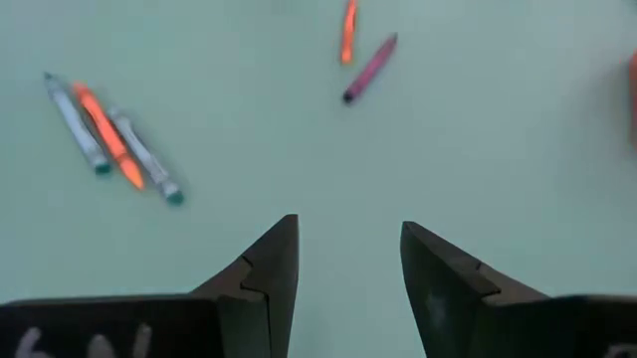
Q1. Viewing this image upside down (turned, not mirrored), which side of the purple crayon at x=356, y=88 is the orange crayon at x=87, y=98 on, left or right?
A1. right

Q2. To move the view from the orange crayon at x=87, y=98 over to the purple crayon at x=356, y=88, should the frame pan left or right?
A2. right

